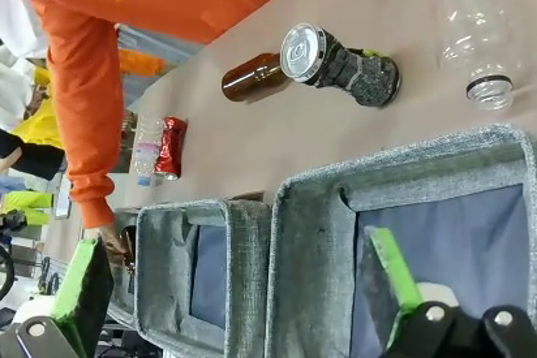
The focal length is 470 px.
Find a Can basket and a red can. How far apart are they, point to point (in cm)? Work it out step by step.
Can basket: pixel (404, 164), depth ~ 38.4 cm
Red can: pixel (170, 149), depth ~ 96.2 cm
Offset across the image ~ 26.4 cm
Depth offset = 96.2 - 38.4 = 57.8 cm
Total distance = sqrt(offset across the image**2 + depth offset**2) = sqrt(26.4**2 + 57.8**2) = 63.5 cm
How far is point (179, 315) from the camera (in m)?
0.767
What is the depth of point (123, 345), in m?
2.366
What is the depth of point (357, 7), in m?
0.586
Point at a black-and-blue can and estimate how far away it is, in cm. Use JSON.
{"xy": [334, 64], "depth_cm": 44.4}
